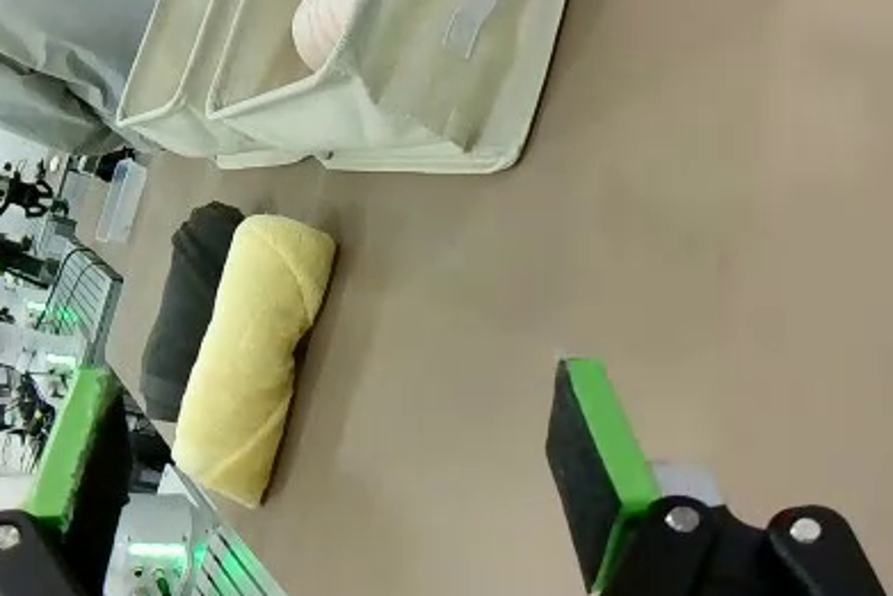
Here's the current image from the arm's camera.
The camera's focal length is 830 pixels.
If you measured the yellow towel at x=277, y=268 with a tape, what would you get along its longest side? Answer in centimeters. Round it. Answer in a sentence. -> The actual length of the yellow towel at x=277, y=268 is close to 21 cm.
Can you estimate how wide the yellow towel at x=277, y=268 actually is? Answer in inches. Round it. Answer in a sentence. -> The real-world width of the yellow towel at x=277, y=268 is close to 3 in.
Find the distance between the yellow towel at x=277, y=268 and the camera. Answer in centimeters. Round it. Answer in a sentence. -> Measured from the camera, the yellow towel at x=277, y=268 is 61 cm away.
